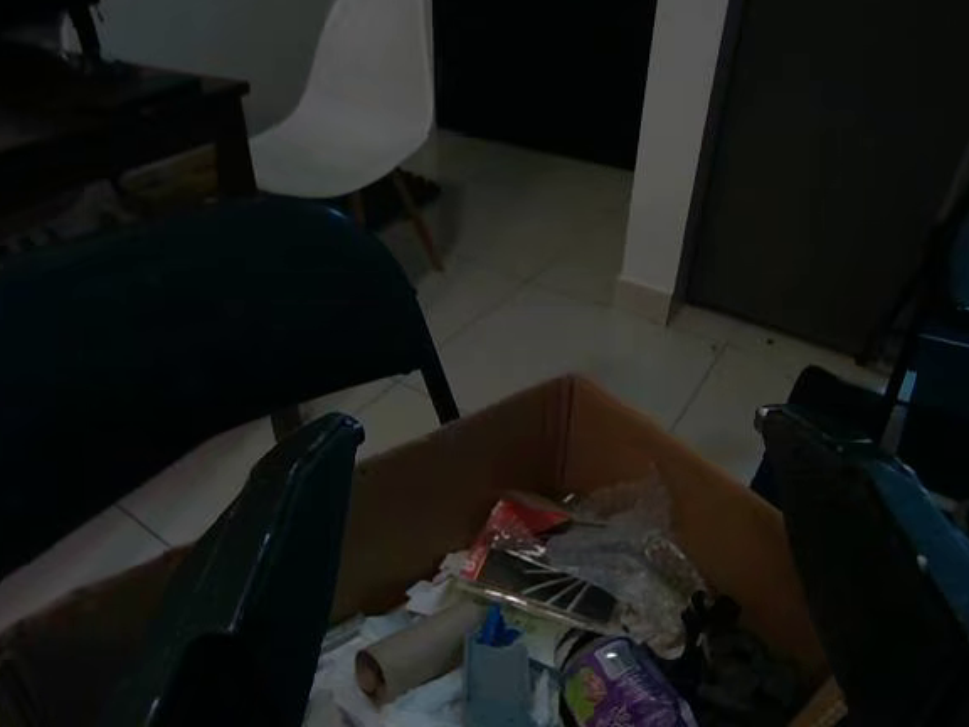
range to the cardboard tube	47 cm
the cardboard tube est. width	4 cm
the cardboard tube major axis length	9 cm
